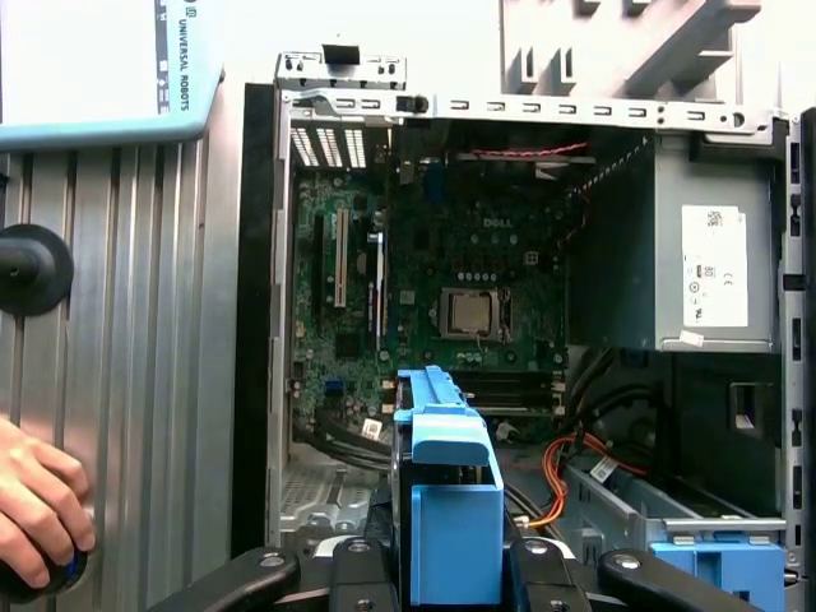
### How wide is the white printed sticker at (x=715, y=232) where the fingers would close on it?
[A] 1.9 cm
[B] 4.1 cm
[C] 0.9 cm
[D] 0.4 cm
[B] 4.1 cm

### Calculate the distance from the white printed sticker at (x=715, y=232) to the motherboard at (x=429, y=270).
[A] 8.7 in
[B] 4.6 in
[A] 8.7 in

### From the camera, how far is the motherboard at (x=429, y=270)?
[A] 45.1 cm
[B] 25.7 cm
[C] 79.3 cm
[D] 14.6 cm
[A] 45.1 cm

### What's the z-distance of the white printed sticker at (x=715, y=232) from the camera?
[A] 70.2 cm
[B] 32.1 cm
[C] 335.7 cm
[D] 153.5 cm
[B] 32.1 cm

